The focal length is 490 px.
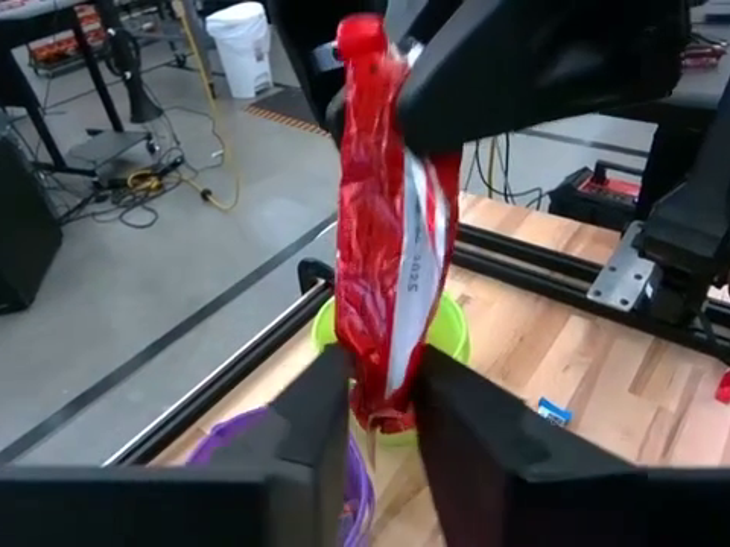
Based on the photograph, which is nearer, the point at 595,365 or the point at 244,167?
the point at 595,365

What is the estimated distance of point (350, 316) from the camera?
9.9 centimetres

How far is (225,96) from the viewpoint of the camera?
406.5cm

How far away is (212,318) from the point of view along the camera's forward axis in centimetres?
194.5

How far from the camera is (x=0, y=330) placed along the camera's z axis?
2009 mm

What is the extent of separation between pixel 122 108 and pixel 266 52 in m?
1.19

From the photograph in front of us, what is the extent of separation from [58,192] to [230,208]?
1187 millimetres

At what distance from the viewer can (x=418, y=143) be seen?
0.316 ft

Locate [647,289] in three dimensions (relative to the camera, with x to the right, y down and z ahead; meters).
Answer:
(0.331, 0.019, 0.598)

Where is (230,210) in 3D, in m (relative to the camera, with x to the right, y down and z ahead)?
(-0.725, -0.339, 2.607)

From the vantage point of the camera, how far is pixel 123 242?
2465mm

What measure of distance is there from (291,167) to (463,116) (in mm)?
2921

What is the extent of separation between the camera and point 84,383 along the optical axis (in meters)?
1.73

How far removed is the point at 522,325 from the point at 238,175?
2.59 meters

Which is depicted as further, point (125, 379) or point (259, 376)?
point (125, 379)

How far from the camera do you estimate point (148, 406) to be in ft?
5.33

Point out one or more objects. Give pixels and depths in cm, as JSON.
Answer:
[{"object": "red candy", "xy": [385, 245], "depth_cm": 9.7}]

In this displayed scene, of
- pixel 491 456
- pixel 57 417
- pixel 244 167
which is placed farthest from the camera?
pixel 244 167
